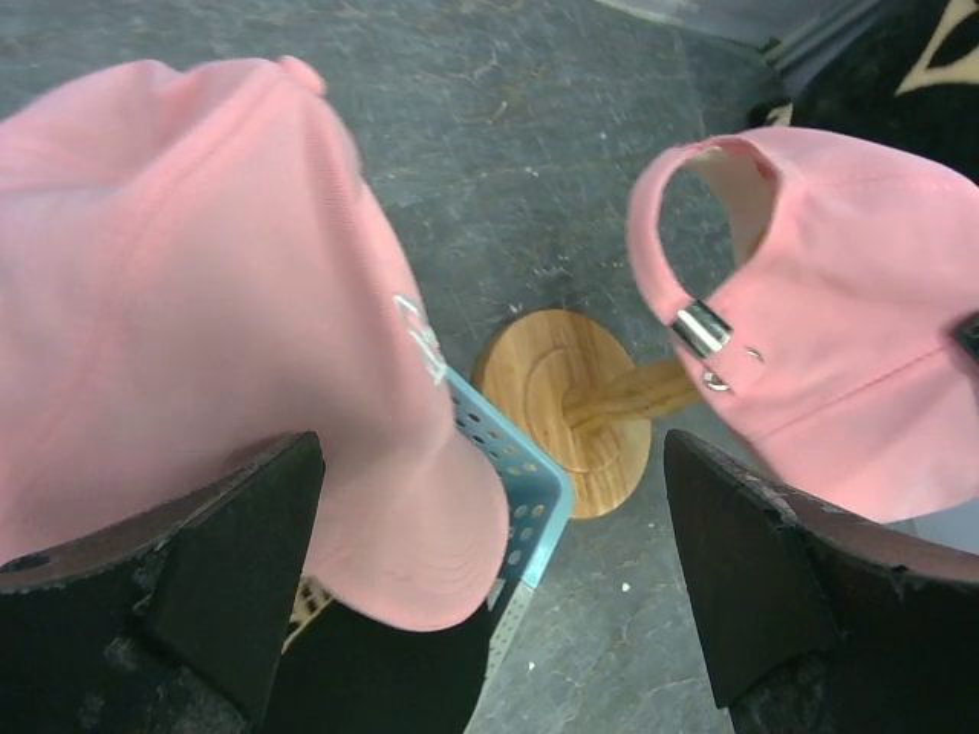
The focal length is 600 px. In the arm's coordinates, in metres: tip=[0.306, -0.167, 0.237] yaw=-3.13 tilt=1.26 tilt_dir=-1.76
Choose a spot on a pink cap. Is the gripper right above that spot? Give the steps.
Pink cap: pixel (208, 291)
Spot straight below the gripper: (424, 464)
Error right in the image ≈ -0.068 m
Error up in the image ≈ 0.031 m
Image right, in the arm's axes = (cos(yaw), sin(yaw)) = (cos(-3.13), sin(-3.13)) = (-1.000, -0.012)
Image up, in the arm's axes = (-sin(yaw), cos(yaw)) = (0.012, -1.000)
Move = error right × image right + error up × image up = -0.068 × (-1.000, -0.012) + 0.031 × (0.012, -1.000) = (0.068, -0.030) m
Goal = tip + move = (0.306, -0.167) + (0.068, -0.030) = (0.374, -0.197) m
Length of the move = √(0.068² + (-0.030)²) = 0.074 m
Lined up (within 0.02 m)? 0.074 ≥ 0.02, so no
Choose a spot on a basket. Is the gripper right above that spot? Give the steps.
Basket: pixel (536, 482)
Spot straight below the gripper: (424, 464)
Error right in the image ≈ 0.125 m
Error up in the image ≈ 0.017 m (as if seen from straight overhead; perspective puts the point's pixel below the landing spot)
Image right, in the arm's axes = (cos(yaw), sin(yaw)) = (cos(-3.13), sin(-3.13)) = (-1.000, -0.012)
Image up, in the arm's axes = (-sin(yaw), cos(yaw)) = (0.012, -1.000)
Move = error right × image right + error up × image up = 0.125 × (-1.000, -0.012) + 0.017 × (0.012, -1.000) = (-0.125, -0.019) m
Goal = tip + move = (0.306, -0.167) + (-0.125, -0.019) = (0.181, -0.186) m
Length of the move = √((-0.125)² + (-0.019)²) = 0.126 m
Lined up (within 0.02 m)? 0.126 ≥ 0.02, so no
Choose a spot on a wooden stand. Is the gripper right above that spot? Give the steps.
Wooden stand: pixel (556, 373)
Spot straight below the gripper: (424, 464)
Error right in the image ≈ 0.172 m
Error up in the image ≈ 0.101 m
Image right, in the arm's axes = (cos(yaw), sin(yaw)) = (cos(-3.13), sin(-3.13)) = (-1.000, -0.012)
Image up, in the arm's axes = (-sin(yaw), cos(yaw)) = (0.012, -1.000)
Move = error right × image right + error up × image up = 0.172 × (-1.000, -0.012) + 0.101 × (0.012, -1.000) = (-0.171, -0.103) m
Goal = tip + move = (0.306, -0.167) + (-0.171, -0.103) = (0.135, -0.270) m
Length of the move = √((-0.171)² + (-0.103)²) = 0.200 m
Lined up (within 0.02 m)? 0.200 ≥ 0.02, so no
